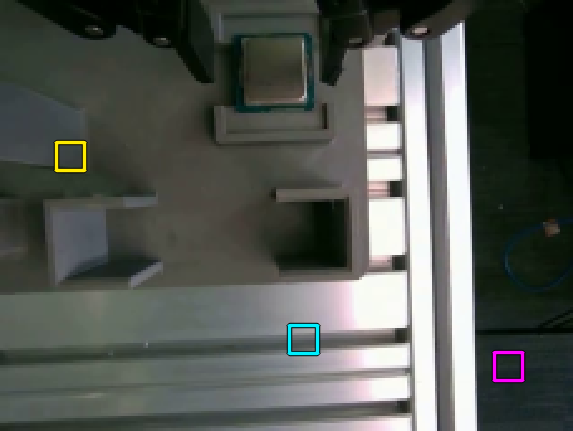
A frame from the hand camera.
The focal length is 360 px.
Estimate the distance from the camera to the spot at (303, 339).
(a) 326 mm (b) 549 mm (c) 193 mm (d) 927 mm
c
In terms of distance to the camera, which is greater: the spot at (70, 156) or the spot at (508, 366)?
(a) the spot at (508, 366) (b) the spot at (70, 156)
a
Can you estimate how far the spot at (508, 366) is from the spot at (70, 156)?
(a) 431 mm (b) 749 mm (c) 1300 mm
c
